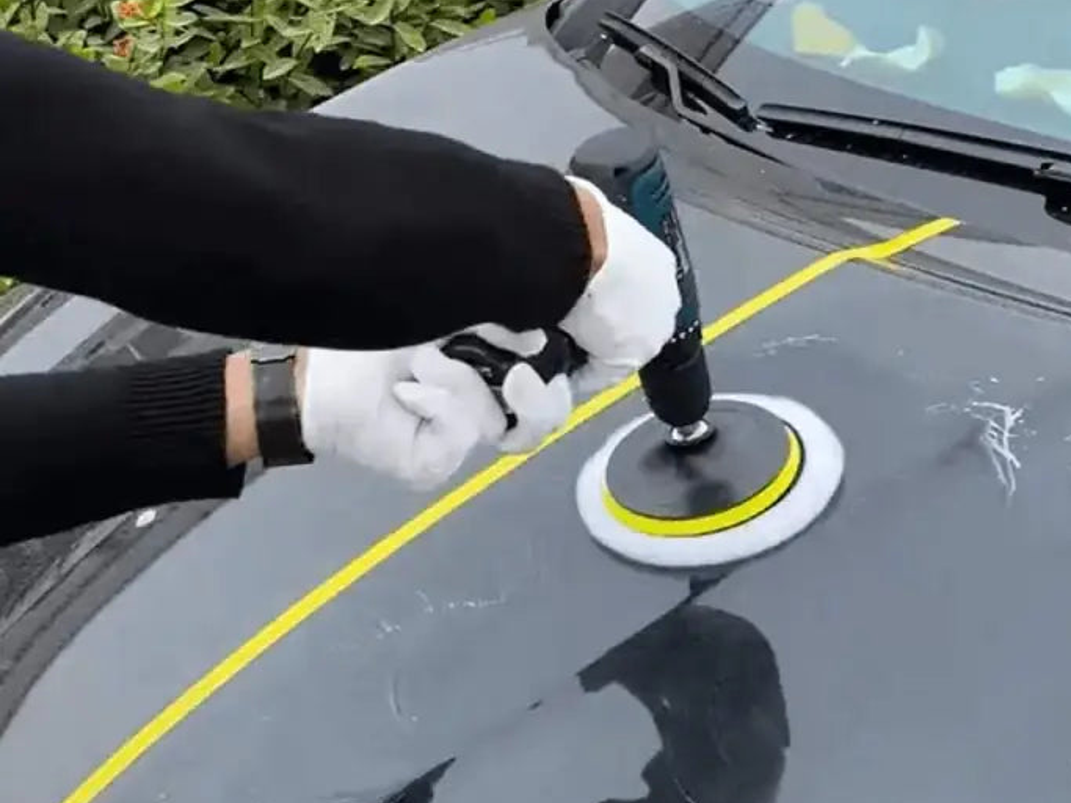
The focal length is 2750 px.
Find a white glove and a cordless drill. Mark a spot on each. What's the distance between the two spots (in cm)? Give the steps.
White glove: pixel (623, 300), depth: about 152.2 cm
Cordless drill: pixel (679, 353), depth: about 172.3 cm
Gap across the image: about 4.1 cm
Depth gap = 172.3 - 152.2 = 20.1 cm
Total distance = sqrt(gap across the image^2 + depth gap^2) = sqrt(4.1^2 + 20.1^2) = 20.5 cm
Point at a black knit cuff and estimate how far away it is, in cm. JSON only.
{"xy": [181, 427], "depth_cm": 154.4}
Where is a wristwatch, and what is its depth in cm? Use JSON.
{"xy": [278, 410], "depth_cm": 153.4}
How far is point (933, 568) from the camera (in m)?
1.664
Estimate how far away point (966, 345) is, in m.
1.805
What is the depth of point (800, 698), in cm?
162.6
